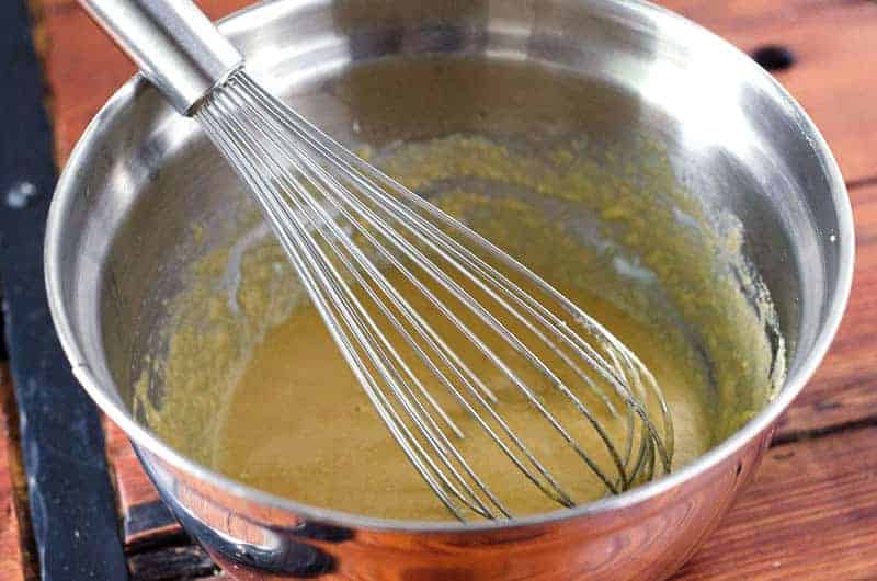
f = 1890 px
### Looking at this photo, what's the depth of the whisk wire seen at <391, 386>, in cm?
43.8

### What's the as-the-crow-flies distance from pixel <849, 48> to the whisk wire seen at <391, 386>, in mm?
222

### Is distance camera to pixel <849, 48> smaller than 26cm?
no

